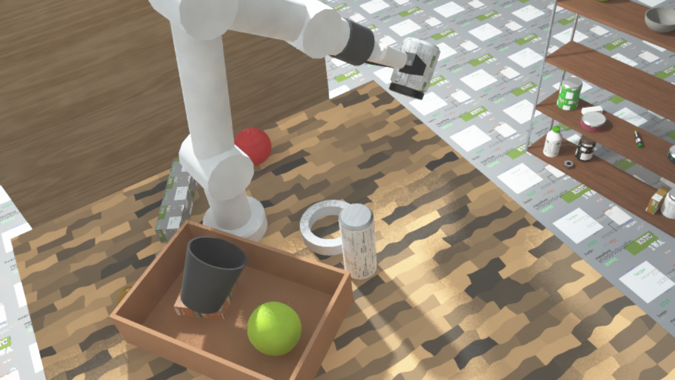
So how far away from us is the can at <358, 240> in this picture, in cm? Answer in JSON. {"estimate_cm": 87.5}
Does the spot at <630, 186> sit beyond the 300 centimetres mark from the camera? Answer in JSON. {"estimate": false}
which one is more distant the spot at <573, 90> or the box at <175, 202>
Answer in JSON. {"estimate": "spot at <573, 90>"}
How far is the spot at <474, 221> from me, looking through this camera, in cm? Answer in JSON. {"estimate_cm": 101.8}
